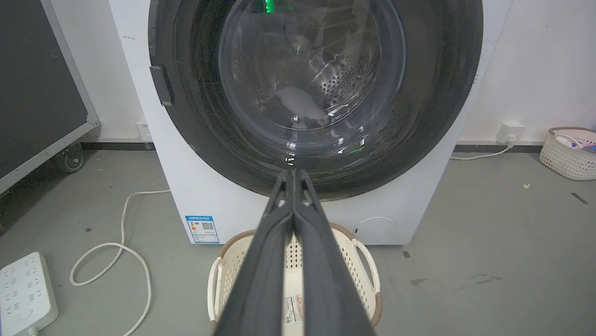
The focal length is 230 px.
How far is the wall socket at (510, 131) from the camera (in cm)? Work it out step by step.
Actual size ≈ 10.1 cm
Edges: (505, 143), (515, 122)
Size in pixels = √((515 - 505)² + (143 - 122)²) = 23 px
Distance = focal length × actual size / size in pixels = 230 × 10.1 / 23 = 101.0 cm
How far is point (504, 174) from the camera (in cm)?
94.9
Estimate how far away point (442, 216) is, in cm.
76.1
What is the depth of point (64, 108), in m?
0.85
